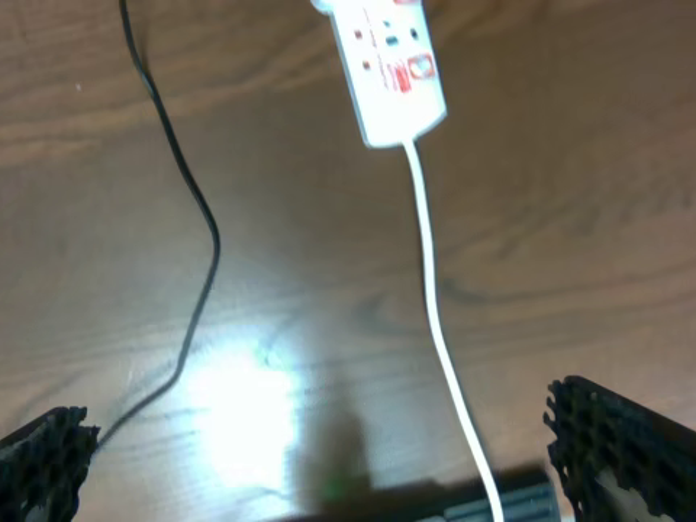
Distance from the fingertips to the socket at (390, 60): 312 mm.
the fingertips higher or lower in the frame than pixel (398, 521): Higher.
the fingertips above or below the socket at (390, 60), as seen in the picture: Below.
